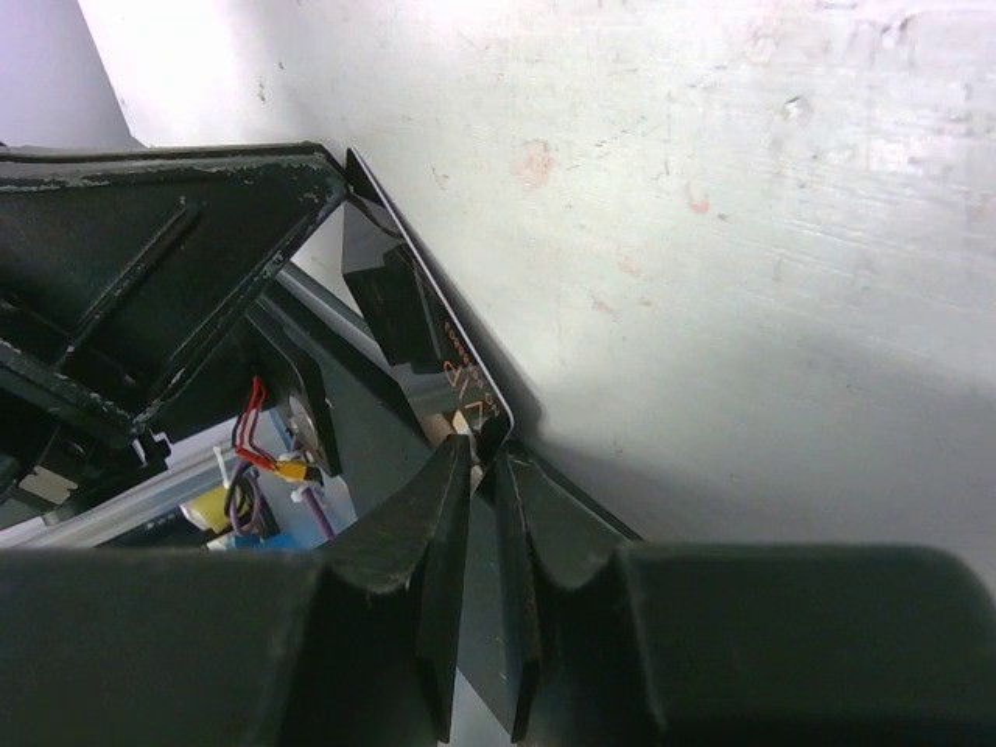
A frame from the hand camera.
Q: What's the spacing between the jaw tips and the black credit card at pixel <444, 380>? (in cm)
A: Looks like 2.6 centimeters.
